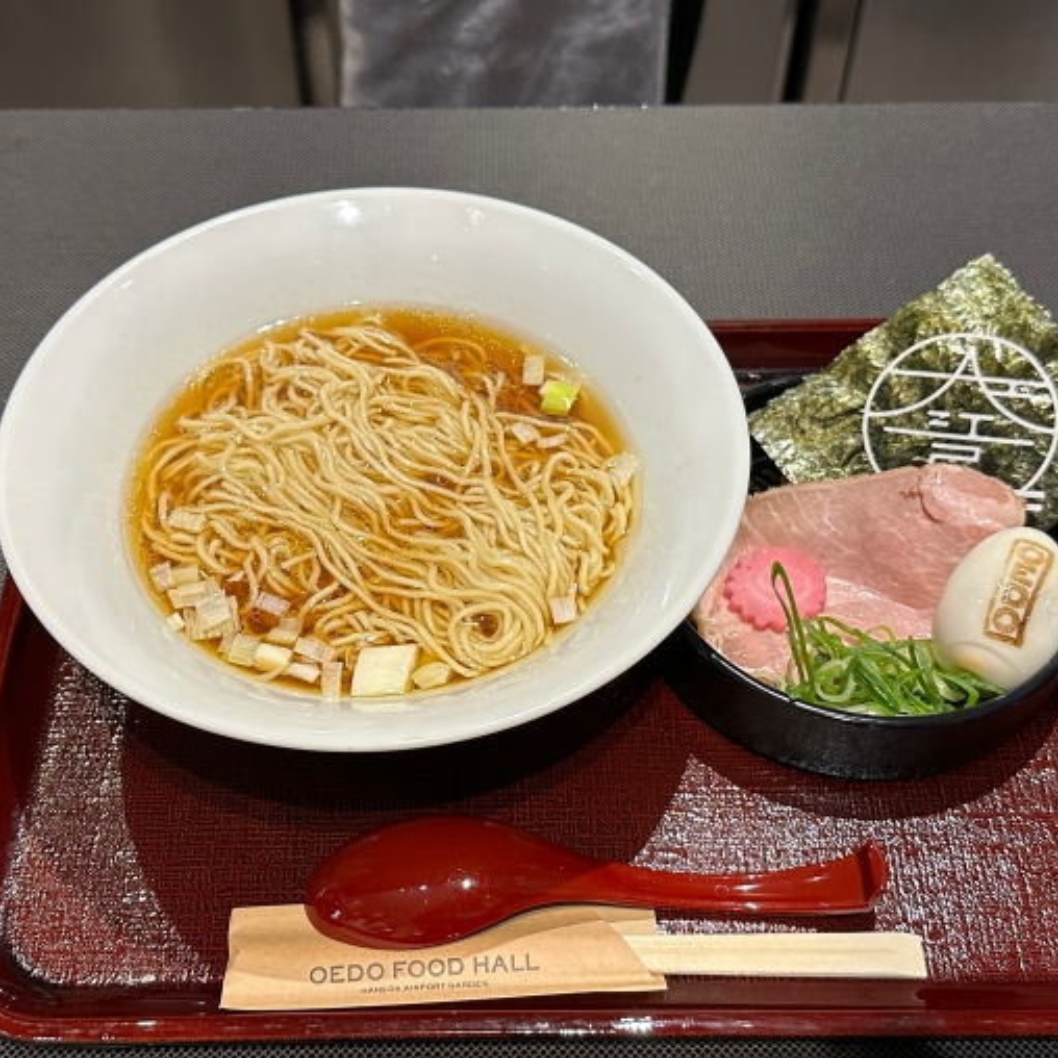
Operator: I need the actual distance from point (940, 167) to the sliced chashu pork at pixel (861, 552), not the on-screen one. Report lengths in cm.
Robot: 26.8 cm
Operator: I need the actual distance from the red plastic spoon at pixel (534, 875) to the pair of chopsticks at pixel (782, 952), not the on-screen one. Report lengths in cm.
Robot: 7.3 cm
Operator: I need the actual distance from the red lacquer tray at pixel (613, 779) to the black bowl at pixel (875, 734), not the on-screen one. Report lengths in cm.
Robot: 8.1 cm
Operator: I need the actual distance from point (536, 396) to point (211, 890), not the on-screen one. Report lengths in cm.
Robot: 20.7 cm
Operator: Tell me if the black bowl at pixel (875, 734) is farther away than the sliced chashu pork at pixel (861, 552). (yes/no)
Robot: no
